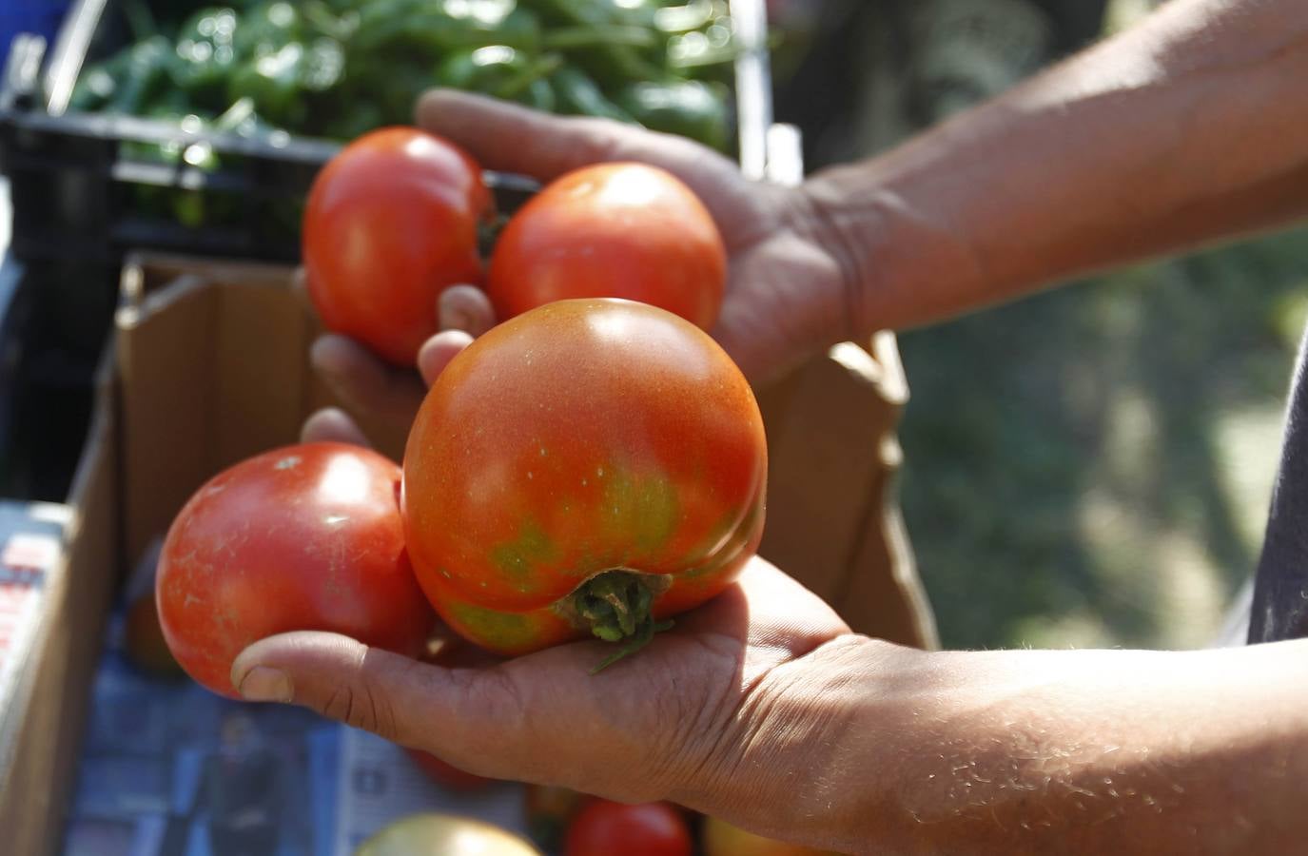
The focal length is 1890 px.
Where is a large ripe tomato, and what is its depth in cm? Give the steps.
Position in the image: (581, 472)
Edges: (414, 561), (749, 386)
Apparent size = sqrt((749 - 414)**2 + (561 - 386)**2) = 378 px
Real size ~ 9.0 cm
Distance from the camera = focal length * real size / apparent size = 1890 * 9.0 / 378 = 45.0 cm
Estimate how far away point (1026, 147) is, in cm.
62.1
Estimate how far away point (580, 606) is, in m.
0.47
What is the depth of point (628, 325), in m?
0.46
